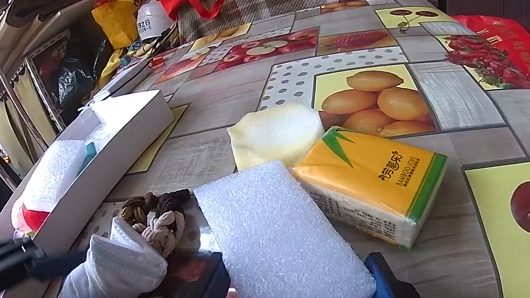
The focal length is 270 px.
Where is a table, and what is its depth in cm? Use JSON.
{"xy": [454, 101], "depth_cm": 18.6}
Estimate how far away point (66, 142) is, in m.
0.222
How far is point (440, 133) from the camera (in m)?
0.168
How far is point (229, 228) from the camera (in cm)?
11.6
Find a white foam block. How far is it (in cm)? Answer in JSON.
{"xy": [282, 246], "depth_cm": 10.9}
